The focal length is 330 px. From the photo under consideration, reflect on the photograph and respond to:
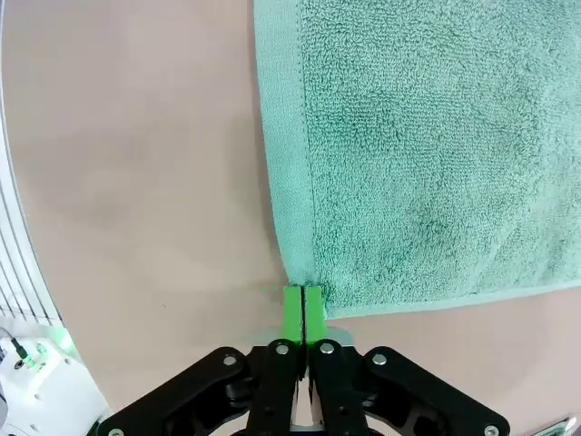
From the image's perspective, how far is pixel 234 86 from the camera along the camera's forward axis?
0.397ft

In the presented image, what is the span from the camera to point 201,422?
0.275 ft

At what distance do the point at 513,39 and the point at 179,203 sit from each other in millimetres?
171

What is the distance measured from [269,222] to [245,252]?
0.019 meters

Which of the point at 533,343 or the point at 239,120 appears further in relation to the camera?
the point at 533,343

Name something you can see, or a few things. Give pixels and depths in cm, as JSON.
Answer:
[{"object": "towel", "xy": [418, 145], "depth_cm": 12.9}]

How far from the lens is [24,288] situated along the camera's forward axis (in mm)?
341

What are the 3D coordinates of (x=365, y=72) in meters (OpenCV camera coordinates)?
(0.029, -0.061, 0.118)

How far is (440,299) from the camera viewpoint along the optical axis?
16.2 centimetres

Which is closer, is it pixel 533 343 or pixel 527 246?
pixel 527 246

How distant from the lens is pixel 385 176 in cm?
13.4

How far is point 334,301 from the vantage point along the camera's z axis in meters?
0.161

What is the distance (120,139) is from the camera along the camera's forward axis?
0.424 feet

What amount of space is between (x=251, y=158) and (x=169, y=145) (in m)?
0.036

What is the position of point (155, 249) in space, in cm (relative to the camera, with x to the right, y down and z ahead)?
(-6.7, 1.1, 15.2)

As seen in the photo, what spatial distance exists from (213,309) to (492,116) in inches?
6.53

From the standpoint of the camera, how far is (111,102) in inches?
4.80

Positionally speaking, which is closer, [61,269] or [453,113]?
[453,113]
